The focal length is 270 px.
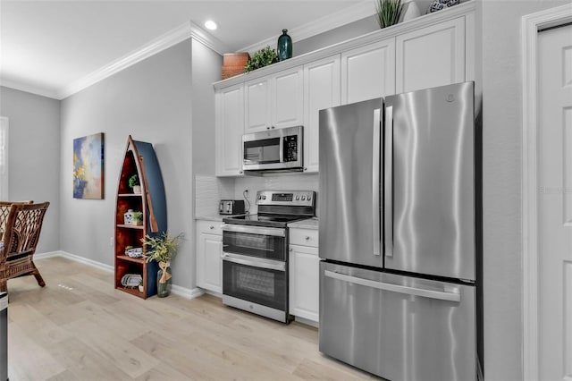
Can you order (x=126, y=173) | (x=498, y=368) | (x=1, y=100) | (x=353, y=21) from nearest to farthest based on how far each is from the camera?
(x=498, y=368)
(x=353, y=21)
(x=126, y=173)
(x=1, y=100)

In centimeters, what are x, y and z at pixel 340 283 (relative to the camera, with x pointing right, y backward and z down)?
(36, -180, 61)

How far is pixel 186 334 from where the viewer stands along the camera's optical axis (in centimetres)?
221

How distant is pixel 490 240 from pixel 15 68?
19.2 ft

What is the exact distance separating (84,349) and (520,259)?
2819mm

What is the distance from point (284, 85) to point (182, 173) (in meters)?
1.46

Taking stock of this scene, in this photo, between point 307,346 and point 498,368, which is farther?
point 307,346

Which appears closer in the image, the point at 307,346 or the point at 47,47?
the point at 307,346

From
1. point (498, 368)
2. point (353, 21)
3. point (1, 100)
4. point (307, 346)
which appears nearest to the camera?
point (498, 368)

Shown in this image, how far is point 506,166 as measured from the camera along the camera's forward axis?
1.37 meters

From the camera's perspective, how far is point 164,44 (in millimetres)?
3180

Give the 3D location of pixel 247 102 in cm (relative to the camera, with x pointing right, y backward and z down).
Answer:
(-43, -300, -97)

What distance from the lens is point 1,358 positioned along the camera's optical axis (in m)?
1.41

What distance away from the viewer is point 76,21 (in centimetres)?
284

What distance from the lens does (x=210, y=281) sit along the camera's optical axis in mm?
2887

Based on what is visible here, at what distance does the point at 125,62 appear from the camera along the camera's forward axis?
363 centimetres

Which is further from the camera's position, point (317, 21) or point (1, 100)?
point (1, 100)

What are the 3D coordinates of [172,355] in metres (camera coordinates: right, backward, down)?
(-0.80, -1.92, 1.16)

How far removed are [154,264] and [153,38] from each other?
8.55 ft

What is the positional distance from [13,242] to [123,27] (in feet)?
8.62

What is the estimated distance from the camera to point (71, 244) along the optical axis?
4.55 meters

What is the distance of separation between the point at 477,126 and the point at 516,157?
42cm

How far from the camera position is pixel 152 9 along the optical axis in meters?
2.66
